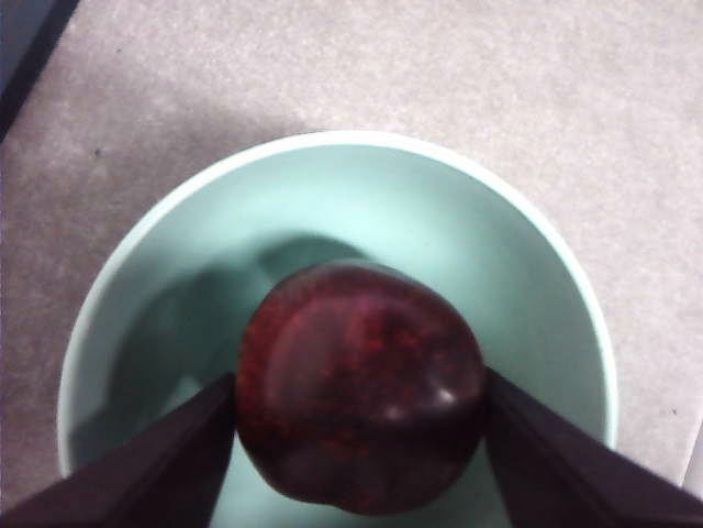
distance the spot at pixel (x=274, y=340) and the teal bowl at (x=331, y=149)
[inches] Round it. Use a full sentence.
Measured in 3D, the distance from the spot at pixel (x=274, y=340) to the teal bowl at (x=331, y=149) is 2 inches.
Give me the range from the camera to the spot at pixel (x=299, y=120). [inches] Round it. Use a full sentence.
The distance between the lens and the spot at pixel (x=299, y=120) is 7 inches.
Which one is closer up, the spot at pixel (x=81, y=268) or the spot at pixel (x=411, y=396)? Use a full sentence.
From the camera's viewpoint, the closer of the spot at pixel (x=81, y=268) and the spot at pixel (x=411, y=396) is the spot at pixel (x=411, y=396).
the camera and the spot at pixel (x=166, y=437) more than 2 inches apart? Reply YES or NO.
YES.
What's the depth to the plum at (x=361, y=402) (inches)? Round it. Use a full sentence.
The plum at (x=361, y=402) is at a depth of 4 inches.
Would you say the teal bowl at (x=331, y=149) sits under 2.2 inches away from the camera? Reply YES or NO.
NO.
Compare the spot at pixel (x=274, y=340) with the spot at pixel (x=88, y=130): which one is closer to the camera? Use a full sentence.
Depth-wise, of the spot at pixel (x=274, y=340) and the spot at pixel (x=88, y=130), the nearer is the spot at pixel (x=274, y=340).
